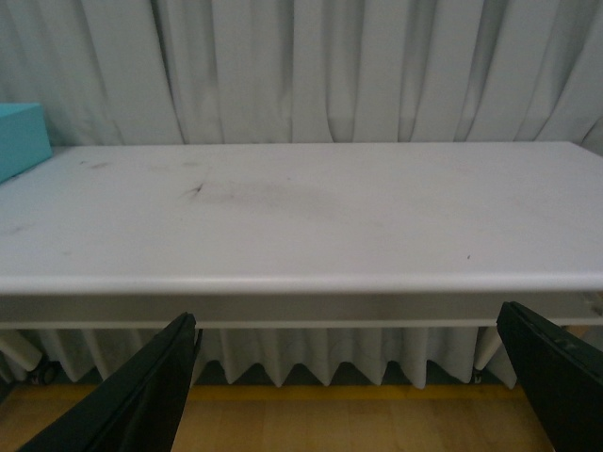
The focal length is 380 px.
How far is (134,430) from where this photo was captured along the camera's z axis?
7.1cm

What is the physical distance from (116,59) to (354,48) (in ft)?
1.366

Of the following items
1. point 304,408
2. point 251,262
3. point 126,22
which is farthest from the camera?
point 304,408

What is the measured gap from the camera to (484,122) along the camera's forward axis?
2.262 ft

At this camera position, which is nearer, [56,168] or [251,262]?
[251,262]

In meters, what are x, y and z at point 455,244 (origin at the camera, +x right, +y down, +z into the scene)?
(0.189, 0.017, 0.462)

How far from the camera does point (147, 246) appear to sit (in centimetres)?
46.7

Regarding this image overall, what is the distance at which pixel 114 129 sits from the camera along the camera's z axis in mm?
732

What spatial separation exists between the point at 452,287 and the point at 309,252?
164mm

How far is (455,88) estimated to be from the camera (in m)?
0.675

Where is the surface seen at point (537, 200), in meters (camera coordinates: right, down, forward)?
(0.348, -0.045, 0.549)

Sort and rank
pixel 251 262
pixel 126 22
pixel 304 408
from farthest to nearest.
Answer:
pixel 304 408, pixel 126 22, pixel 251 262

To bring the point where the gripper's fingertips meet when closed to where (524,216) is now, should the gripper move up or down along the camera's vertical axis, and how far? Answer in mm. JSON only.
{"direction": "up", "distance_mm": 42}

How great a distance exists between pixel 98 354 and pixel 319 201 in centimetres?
69.3

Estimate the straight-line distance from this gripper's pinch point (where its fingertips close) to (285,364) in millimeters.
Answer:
904

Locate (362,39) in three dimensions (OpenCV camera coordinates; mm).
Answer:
(101, -321, 625)

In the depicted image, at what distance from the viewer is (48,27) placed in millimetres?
619

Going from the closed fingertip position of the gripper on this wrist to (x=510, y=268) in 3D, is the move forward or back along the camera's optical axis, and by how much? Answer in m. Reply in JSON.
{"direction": "forward", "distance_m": 0.318}

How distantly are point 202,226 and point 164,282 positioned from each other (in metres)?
0.112

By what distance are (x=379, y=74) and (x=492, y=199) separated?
0.285 meters

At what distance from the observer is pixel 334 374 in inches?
37.74

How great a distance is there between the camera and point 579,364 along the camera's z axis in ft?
0.241

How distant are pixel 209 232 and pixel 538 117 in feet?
2.164

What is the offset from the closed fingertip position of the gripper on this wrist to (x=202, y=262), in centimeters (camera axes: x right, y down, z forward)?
(-12.4, 1.4, 33.6)

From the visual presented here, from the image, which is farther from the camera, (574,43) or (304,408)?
(304,408)

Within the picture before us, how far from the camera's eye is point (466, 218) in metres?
0.509
